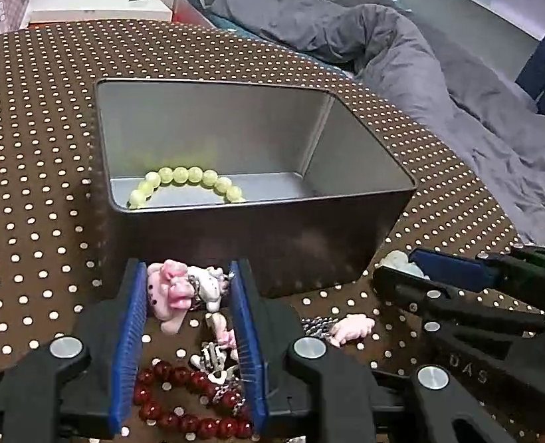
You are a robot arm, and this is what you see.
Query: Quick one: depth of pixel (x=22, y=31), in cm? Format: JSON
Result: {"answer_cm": 32.9}
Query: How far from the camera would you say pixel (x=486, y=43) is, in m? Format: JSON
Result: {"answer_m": 1.586}
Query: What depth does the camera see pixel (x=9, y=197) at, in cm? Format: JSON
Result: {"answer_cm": 19.0}
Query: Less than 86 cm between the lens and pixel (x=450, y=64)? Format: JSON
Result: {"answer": false}
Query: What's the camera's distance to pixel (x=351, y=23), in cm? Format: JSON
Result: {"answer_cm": 118.0}
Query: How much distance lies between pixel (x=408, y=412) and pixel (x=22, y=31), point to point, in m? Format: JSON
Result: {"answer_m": 0.443}
